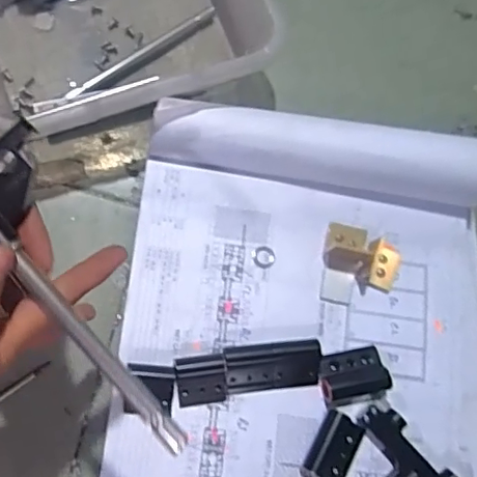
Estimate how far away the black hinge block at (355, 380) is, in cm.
49.7
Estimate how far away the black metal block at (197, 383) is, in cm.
49.3
